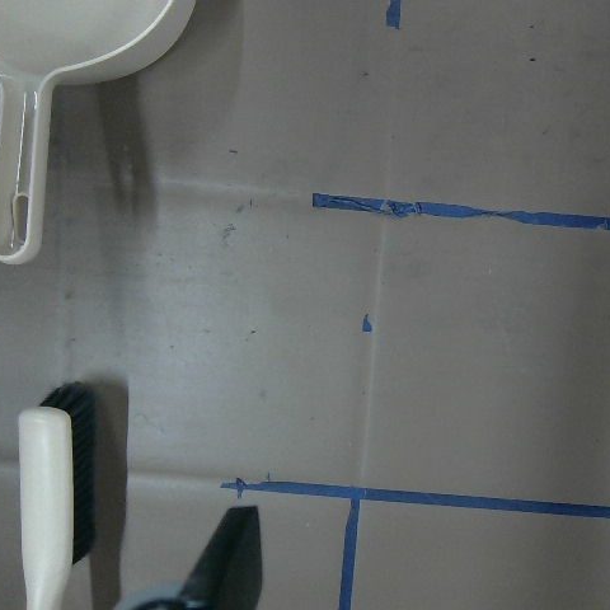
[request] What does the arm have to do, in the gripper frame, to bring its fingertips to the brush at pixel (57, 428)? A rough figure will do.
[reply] Left 26 cm / down 6 cm / forward 27 cm.
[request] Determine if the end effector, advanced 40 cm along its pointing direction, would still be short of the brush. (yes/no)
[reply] No.
